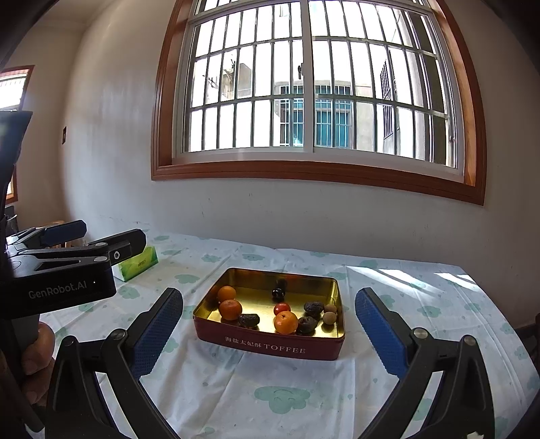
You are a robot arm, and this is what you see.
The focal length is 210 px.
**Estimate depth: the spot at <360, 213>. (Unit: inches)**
27.0 in

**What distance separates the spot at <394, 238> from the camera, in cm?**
66.5 cm

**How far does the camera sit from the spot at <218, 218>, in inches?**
34.5 in

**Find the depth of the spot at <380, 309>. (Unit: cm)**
8.7 cm

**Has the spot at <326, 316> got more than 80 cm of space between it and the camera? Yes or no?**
no

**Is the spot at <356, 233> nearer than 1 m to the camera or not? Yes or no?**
yes

